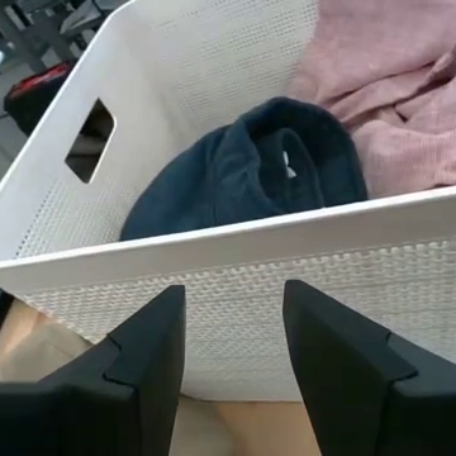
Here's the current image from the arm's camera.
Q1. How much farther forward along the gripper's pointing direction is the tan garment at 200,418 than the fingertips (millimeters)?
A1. 157 mm

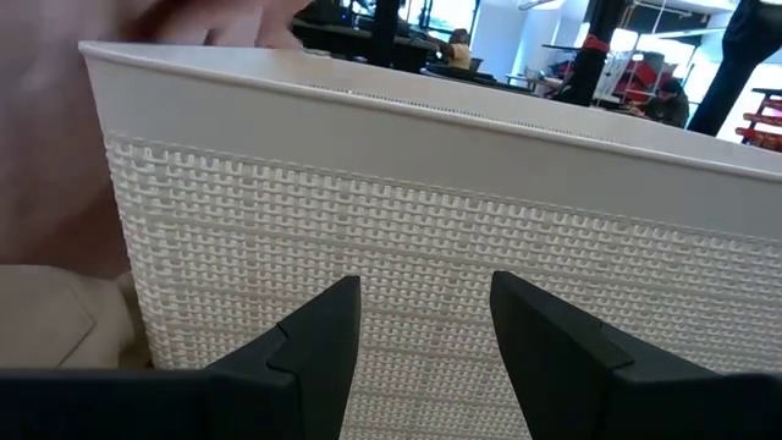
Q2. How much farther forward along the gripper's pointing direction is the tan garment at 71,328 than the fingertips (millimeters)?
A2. 30 mm

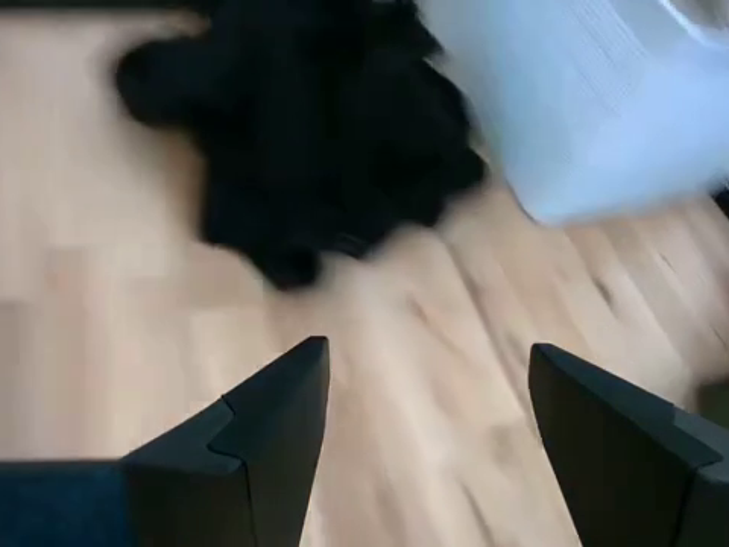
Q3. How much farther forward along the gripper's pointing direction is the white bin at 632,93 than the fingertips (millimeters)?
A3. 265 mm

